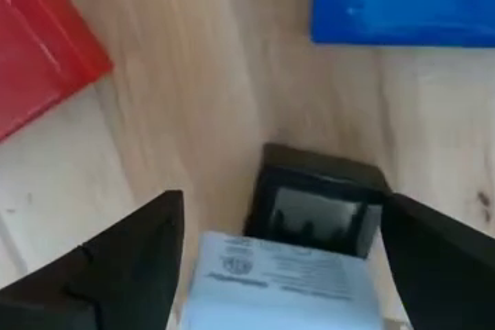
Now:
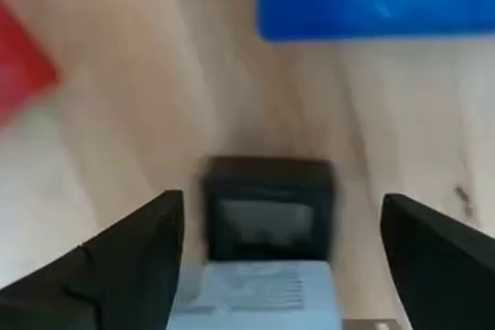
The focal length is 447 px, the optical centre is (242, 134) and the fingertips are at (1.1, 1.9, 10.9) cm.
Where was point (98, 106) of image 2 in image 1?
[146, 96]
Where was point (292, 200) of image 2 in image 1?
[333, 195]
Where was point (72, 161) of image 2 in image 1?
[115, 147]
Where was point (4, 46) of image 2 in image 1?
[63, 35]
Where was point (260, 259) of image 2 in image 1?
[302, 245]
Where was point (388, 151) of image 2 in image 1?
[417, 154]
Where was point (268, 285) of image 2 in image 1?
[315, 272]
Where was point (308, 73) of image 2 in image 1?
[351, 75]
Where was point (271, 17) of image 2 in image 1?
[324, 22]
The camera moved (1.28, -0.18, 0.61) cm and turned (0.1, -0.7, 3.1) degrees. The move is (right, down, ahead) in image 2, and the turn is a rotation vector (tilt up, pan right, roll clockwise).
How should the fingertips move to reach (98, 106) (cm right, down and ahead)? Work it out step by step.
In image 1: (146, 96)
Lens distortion: small
With the camera's turn undone = (146, 96) rotated by (-0.1, 0.7, -3.1) degrees = (150, 102)
Shift in x = 150 - 98 = 52 px
Pixels from centre = 150 - 242 = -92 px
Depth = (focal length × move right - pixels from centre × move ahead) / shift = (447 × 1.28 - (-92) × 0.61) / 52 = (572.16 - (-56.12)) / 52 = 628.28 / 52 = 12.1 cm
Right of the camera = (x - centre x) × depth / focal length = (98 - 242) × 12.1 / 447 = -3.9 cm
Down from the camera = (y - centre y) × depth / focal length = (106 - 134) × 12.1 / 447 = -0.8 cm
Offset = (right, down, depth) - fingertips = (-3.9, -0.8, 12.1) - (1.1, 1.9, 10.9) = (-5.0, -2.7, 1.2) cm
Between the fingers? no
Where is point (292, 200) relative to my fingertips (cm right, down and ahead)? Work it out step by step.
In image 1: (333, 195)
Lens distortion: small
With the camera's turn undone = (333, 195) rotated by (-0.1, 0.7, -3.1) degrees = (342, 191)
Shift in x = 342 - 292 = 50 px
Pixels from centre = 342 - 242 = 100 px
Depth = (focal length × move right - pixels from centre × move ahead) / shift = (447 × 1.28 - 100 × 0.61) / 50 = (572.16 - 61) / 50 = 511.16 / 50 = 10.2 cm
Right of the camera = (x - centre x) × depth / focal length = (292 - 242) × 10.2 / 447 = 1.1 cm
Down from the camera = (y - centre y) × depth / focal length = (200 - 134) × 10.2 / 447 = 1.5 cm
Offset = (right, down, depth) - fingertips = (1.1, 1.5, 10.2) - (1.1, 1.9, 10.9) = (0.0, -0.4, -0.7) cm
Between the fingers? yes
